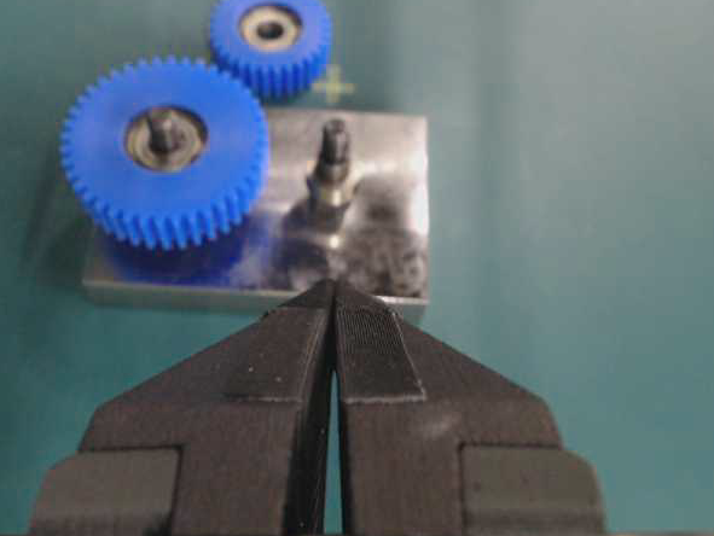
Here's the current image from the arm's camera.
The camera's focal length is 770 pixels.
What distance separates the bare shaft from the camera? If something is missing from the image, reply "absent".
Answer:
about 30.6 centimetres
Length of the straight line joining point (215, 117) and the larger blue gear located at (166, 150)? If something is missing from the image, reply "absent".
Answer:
about 2.5 centimetres
